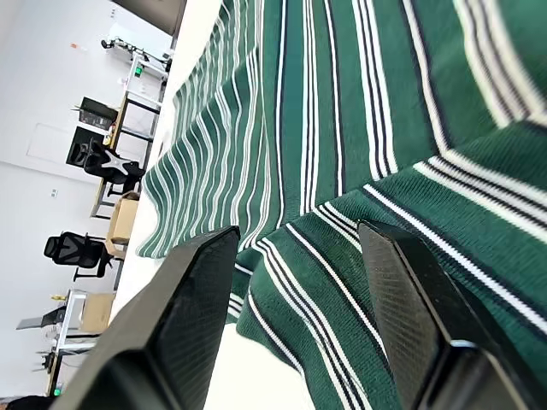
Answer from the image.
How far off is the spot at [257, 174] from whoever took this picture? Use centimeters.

20.0 centimeters

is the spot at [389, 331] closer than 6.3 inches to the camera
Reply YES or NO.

YES

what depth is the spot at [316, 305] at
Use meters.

0.119 meters

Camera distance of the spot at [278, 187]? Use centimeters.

16.8 centimeters

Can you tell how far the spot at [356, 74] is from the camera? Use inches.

5.4 inches

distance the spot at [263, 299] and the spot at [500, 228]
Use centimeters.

10.7 centimeters

